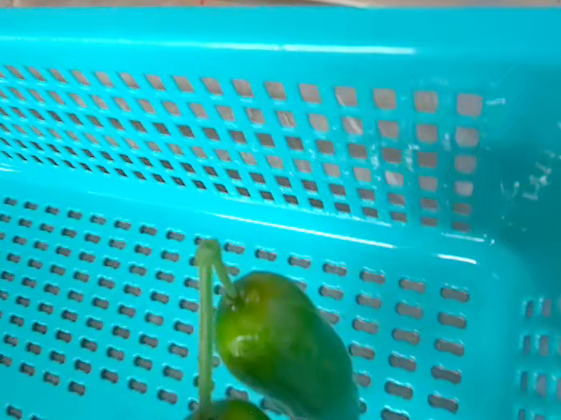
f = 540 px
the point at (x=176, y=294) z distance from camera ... 24.4 cm
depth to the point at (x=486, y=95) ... 13.8 cm
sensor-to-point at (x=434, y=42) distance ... 13.1 cm
